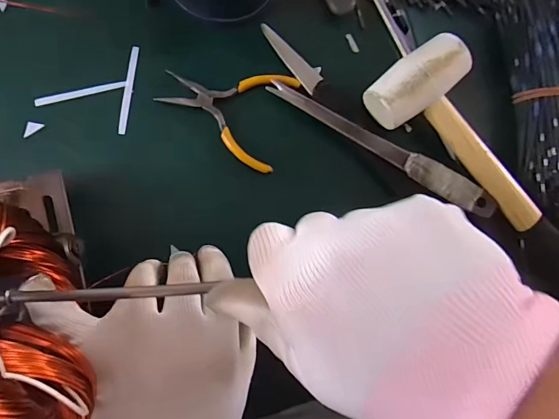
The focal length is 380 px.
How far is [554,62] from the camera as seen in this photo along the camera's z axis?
0.339 meters

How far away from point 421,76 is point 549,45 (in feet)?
0.422

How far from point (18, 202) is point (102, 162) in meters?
0.082

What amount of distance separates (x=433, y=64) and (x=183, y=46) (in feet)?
0.689

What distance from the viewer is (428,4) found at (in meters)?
0.363

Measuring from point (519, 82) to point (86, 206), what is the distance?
0.398m

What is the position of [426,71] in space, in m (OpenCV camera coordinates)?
(0.113, -0.107, 0.307)

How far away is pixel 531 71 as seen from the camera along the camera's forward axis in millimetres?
343

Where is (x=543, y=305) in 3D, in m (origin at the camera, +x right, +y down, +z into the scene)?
(0.097, 0.035, 0.149)

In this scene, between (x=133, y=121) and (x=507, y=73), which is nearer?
(x=133, y=121)

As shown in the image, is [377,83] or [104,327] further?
[377,83]

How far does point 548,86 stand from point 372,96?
0.494 ft

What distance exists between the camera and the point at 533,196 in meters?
0.336

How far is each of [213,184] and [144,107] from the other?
3.50 inches

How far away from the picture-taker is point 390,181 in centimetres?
33.3

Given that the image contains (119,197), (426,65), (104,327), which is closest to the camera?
(104,327)

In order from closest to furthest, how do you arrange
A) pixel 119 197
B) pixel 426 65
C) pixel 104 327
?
pixel 104 327 → pixel 426 65 → pixel 119 197

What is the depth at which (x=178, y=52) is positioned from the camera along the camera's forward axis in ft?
1.104

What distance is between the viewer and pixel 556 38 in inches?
13.50

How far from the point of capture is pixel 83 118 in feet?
1.071

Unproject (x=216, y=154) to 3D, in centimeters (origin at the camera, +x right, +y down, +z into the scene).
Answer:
(-5.6, -4.9, 33.8)

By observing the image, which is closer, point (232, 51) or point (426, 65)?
point (426, 65)

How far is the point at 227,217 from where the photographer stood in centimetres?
34.5
